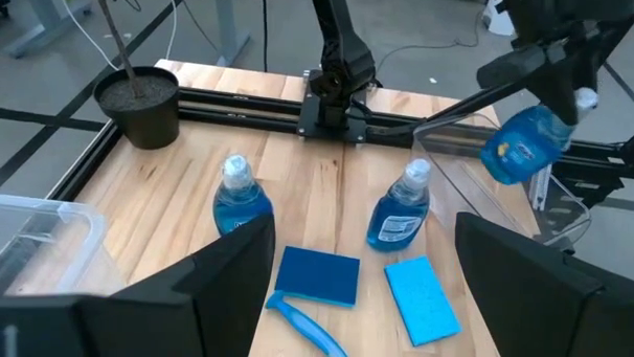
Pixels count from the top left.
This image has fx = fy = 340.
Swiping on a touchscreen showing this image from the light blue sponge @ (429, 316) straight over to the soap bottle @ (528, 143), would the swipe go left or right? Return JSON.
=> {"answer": "right"}
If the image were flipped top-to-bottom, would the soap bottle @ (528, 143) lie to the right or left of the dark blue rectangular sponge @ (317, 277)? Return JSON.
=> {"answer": "right"}
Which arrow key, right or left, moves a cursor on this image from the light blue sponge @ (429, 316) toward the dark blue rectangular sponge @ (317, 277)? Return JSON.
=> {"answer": "left"}
